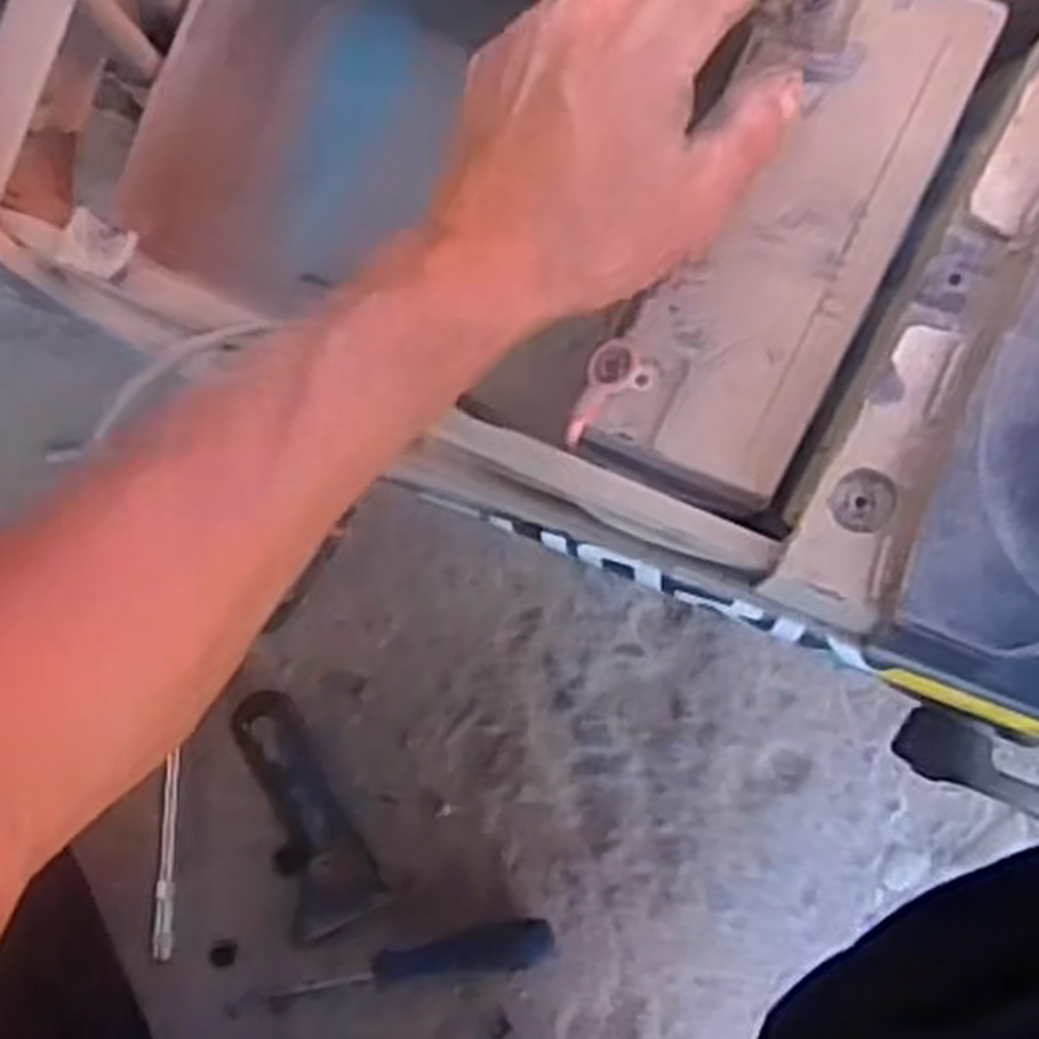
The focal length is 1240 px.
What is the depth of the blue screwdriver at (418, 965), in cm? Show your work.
Edges: (250, 994), (553, 951)
True size across the line of sight ≈ 17.8 cm
Apparent size = √((553 − 250)² + (994 − 951)²) = 306 px
Depth = focal length × true size ÷ apparent size = 1240 × 17.8 ÷ 306 = 72.1 cm
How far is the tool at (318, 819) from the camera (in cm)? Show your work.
Edges: (270, 690), (343, 931)
True size across the line of sight ≈ 14.6 cm
Apparent size = √((343 − 270)² + (931 − 690)²) = 252 px
Depth = focal length × true size ÷ apparent size = 1240 × 14.6 ÷ 252 = 71.8 cm
